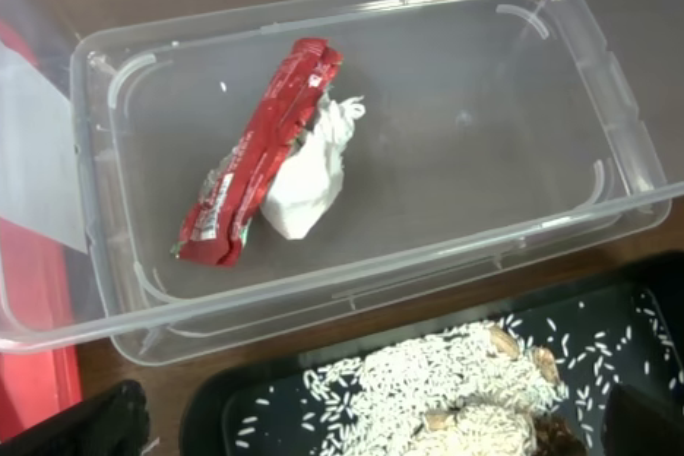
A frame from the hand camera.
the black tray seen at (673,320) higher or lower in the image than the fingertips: Higher.
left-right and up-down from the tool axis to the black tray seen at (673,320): 6.5 inches right; 3.3 inches down.
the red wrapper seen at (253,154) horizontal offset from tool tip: 2.2 inches left.
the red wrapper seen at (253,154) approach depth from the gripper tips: 5.6 inches.
